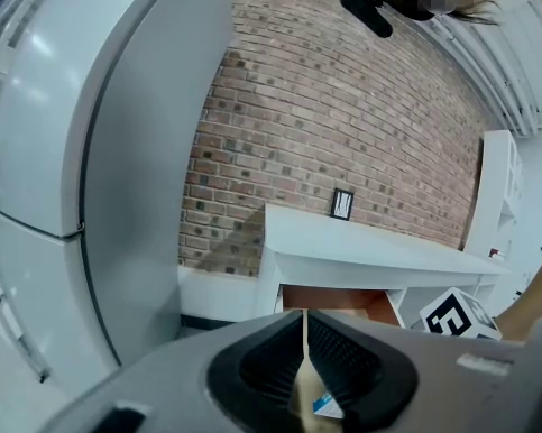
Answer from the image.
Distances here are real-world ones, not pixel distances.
The vector from the spot at (236, 118) to the spot at (183, 104) has a length of 11.0 in.
The distance between the camera and the spot at (411, 132) comes out to 31.0 in.
In this photo, of the spot at (183, 104) and the spot at (297, 238), the one closer to the camera is the spot at (297, 238).
Of the spot at (320, 201) and the spot at (292, 305), nearest the camera position is the spot at (292, 305).
Comparing the spot at (442, 278) with the spot at (236, 118), the nearer to the camera is the spot at (442, 278).
